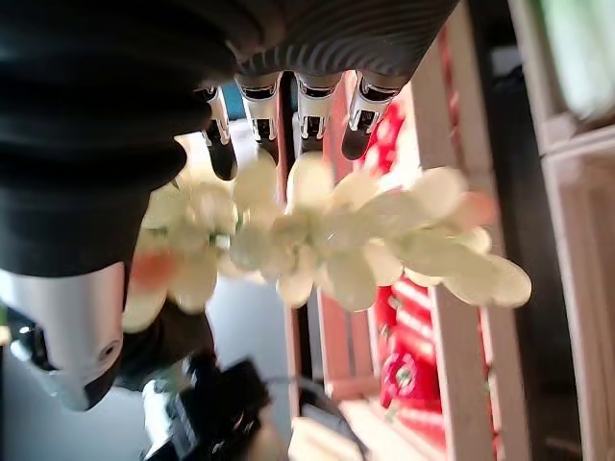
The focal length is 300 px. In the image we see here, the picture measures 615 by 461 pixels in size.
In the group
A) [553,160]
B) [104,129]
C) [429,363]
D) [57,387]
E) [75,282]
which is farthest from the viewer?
[429,363]

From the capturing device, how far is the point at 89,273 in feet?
0.26

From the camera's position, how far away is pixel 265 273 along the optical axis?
13.3cm

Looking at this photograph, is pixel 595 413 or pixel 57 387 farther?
pixel 595 413

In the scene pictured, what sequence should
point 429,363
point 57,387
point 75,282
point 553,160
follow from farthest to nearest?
1. point 429,363
2. point 553,160
3. point 57,387
4. point 75,282

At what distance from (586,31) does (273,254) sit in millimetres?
538

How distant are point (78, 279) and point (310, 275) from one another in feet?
0.27

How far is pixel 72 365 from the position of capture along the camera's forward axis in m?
0.12

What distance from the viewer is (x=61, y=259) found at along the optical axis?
7.2 centimetres

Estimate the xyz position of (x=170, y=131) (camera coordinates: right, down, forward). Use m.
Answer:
(-0.024, -0.023, 0.062)

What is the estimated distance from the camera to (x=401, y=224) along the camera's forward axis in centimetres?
13.0

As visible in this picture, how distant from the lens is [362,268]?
0.13 metres

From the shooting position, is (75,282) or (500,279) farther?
(500,279)

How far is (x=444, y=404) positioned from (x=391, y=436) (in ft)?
0.72

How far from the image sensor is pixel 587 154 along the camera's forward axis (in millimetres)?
383

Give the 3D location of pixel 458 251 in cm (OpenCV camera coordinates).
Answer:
(7.4, 0.3, 13.5)

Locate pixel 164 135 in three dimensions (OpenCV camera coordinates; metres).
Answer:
(-0.025, -0.022, 0.062)

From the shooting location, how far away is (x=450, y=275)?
137 millimetres

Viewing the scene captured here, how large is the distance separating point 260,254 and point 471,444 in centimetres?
45.2

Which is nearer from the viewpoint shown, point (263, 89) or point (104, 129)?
point (104, 129)

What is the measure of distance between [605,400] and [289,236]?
601mm

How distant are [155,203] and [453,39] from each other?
543 mm

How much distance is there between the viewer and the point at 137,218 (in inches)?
2.87
